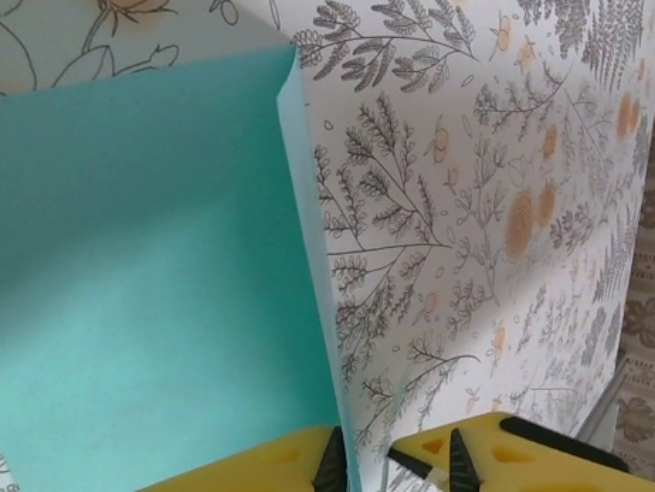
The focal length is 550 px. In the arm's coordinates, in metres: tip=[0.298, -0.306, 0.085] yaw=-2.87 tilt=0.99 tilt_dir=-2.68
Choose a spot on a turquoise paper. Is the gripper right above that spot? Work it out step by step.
Turquoise paper: pixel (122, 301)
Spot straight below the gripper: (164, 354)
Gap right in the image: about -0.008 m
Gap up in the image: about 0.017 m
Image right, in the arm's axes = (cos(yaw), sin(yaw)) = (cos(-2.87), sin(-2.87)) = (-0.963, -0.268)
Image up, in the arm's axes = (-sin(yaw), cos(yaw)) = (0.268, -0.963)
Move = gap right * image right + gap up * image up = -0.008 * (-0.963, -0.268) + 0.017 * (0.268, -0.963) = (0.012, -0.014) m
New position = tip + move = (0.298, -0.306) + (0.012, -0.014) = (0.310, -0.320) m
Distance to move = sqrt(0.012^2 + (-0.014)^2) = 0.018 m
Lined up (within 0.02 m)? 0.018 < 0.02, so yes
